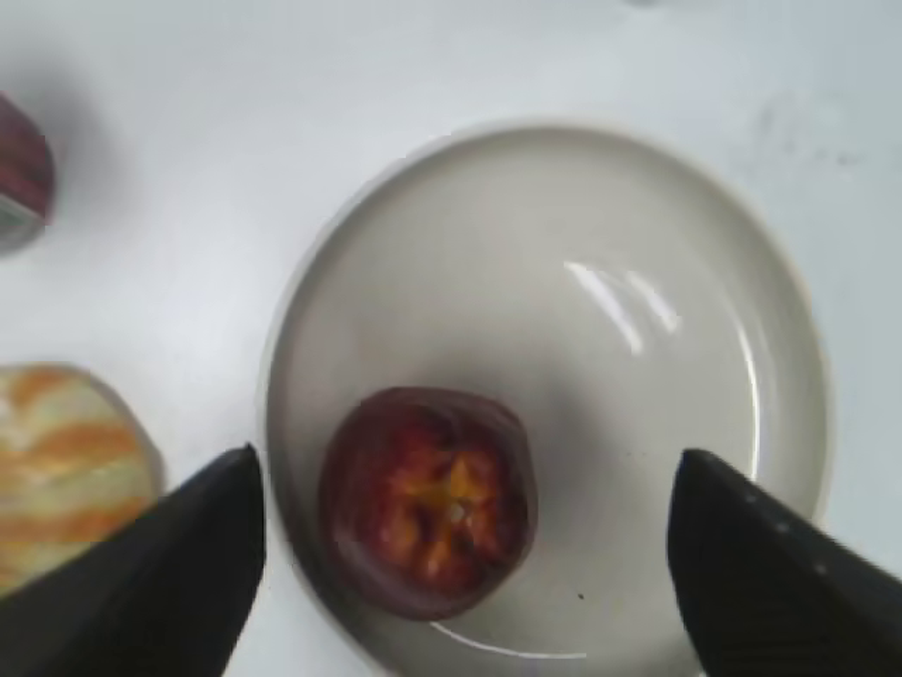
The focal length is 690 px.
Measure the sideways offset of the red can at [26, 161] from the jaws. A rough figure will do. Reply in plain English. The TCP must translate sideways to align with the red can at [26, 161], by 13 cm left.
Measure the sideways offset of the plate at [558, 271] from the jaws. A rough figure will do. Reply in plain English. The TCP must translate sideways to align with the plate at [558, 271], by 4 cm right.
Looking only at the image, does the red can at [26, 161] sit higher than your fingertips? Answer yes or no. Yes.
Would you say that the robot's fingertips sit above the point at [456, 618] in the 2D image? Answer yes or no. Yes.
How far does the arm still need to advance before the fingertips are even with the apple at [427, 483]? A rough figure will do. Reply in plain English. Looking down the gripper's axis, the fingertips are behind the apple at [427, 483] by 6 cm.
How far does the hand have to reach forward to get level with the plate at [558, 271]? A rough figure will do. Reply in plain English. Along the gripper's pointing direction, the plate at [558, 271] lies ahead of the fingertips by 16 cm.
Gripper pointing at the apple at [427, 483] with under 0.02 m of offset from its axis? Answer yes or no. No
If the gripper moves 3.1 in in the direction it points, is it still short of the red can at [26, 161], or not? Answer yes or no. Yes
